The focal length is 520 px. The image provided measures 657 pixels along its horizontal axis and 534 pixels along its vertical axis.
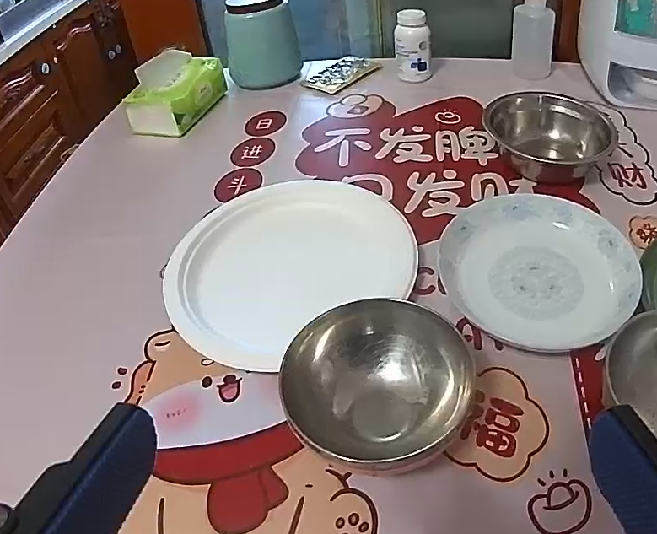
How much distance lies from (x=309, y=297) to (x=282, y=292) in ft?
0.084

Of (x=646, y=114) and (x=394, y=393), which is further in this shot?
(x=646, y=114)

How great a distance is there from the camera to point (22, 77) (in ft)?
4.509

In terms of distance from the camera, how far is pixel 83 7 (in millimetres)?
1608

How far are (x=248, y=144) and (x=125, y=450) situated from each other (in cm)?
58.3

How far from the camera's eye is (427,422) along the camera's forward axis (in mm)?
309

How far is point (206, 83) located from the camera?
0.705 metres

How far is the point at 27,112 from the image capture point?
142.1 cm

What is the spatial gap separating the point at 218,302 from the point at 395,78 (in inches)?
17.93

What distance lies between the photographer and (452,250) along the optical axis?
1.446 feet

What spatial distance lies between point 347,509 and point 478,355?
15.6 cm

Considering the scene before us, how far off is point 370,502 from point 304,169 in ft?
1.256

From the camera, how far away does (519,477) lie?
0.313 meters

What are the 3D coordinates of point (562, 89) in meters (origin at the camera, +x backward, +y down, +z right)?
(-0.663, -0.258, 0.334)

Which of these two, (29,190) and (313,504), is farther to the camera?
(29,190)

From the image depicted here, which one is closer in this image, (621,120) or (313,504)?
(313,504)

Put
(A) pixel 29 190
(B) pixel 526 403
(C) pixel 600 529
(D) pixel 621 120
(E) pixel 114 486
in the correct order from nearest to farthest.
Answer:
1. (E) pixel 114 486
2. (C) pixel 600 529
3. (B) pixel 526 403
4. (D) pixel 621 120
5. (A) pixel 29 190

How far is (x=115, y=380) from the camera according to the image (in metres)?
0.413

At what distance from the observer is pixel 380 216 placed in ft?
1.603

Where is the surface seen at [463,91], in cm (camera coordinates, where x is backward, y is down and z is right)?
(-67.9, -24.6, 18.6)

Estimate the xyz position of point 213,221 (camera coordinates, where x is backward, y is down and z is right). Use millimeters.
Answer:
(-514, -46, -116)

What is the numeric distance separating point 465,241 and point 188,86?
452 mm

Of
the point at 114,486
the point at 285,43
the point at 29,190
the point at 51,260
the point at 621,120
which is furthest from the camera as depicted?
the point at 29,190
